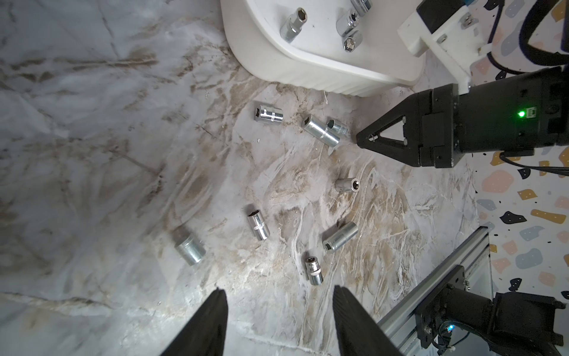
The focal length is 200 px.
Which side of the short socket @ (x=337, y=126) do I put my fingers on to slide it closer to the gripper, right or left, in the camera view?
right
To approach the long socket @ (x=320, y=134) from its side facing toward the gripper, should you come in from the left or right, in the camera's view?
left
